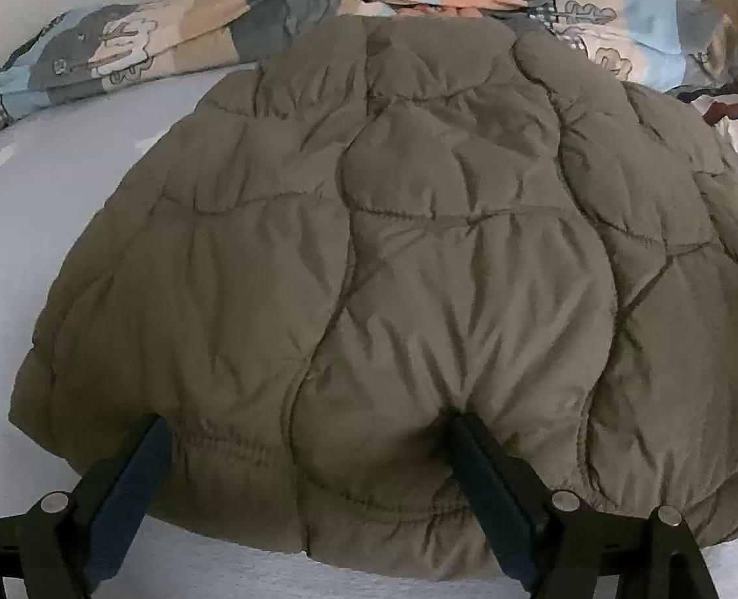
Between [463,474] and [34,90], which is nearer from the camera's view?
[463,474]

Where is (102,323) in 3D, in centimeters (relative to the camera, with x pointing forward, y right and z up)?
(12.7, -9.8, -0.9)

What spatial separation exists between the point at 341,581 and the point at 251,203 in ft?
0.548

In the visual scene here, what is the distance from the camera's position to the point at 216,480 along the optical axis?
0.110m

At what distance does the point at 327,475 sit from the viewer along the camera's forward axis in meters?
0.110

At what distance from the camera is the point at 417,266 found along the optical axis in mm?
134

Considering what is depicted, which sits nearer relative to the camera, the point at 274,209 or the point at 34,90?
the point at 274,209

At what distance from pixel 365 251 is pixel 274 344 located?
45 mm

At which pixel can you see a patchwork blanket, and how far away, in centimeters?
[248, 27], 54.7 centimeters

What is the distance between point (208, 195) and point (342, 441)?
0.398ft

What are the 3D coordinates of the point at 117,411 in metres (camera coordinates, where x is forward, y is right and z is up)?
(0.113, -0.084, -0.038)

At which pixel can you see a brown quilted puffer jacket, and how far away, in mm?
(413, 277), 132 mm

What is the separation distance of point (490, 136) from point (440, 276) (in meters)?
0.078

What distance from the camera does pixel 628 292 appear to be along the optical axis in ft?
0.402

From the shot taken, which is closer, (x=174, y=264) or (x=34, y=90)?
(x=174, y=264)

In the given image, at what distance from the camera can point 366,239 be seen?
5.65 inches

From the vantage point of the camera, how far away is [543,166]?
0.151m

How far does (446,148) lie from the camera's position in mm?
160

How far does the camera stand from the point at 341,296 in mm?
133
